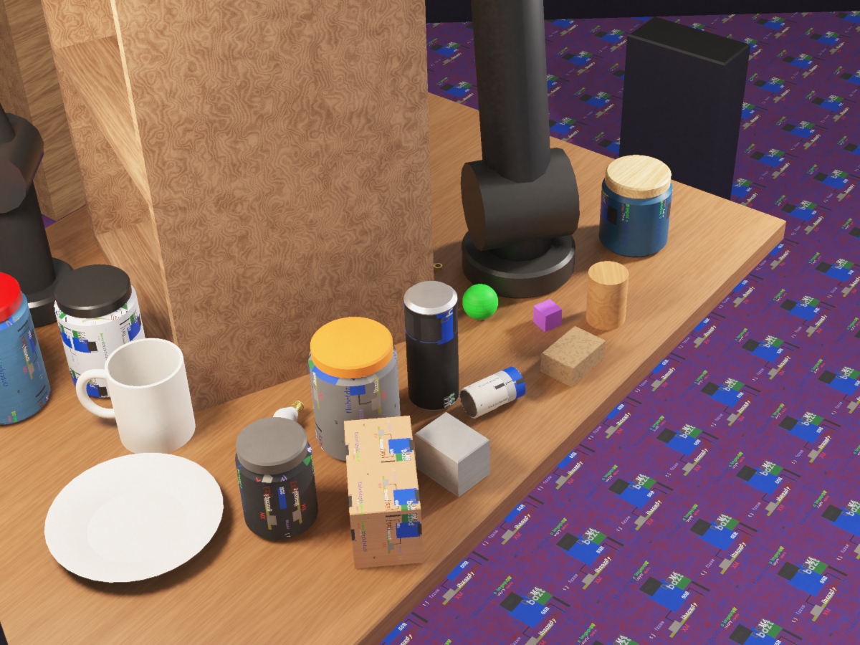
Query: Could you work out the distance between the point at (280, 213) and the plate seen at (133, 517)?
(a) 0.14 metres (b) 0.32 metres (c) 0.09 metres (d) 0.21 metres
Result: b
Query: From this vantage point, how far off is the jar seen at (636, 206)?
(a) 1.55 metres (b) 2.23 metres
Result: a
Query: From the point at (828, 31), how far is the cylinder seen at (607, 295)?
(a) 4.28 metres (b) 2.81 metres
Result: b
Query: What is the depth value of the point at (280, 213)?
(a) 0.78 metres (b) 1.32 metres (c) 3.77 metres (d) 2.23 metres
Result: b
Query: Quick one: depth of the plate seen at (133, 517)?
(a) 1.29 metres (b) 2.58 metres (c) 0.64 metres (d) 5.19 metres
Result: a
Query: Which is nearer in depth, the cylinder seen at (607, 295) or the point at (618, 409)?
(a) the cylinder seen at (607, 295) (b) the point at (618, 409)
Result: a
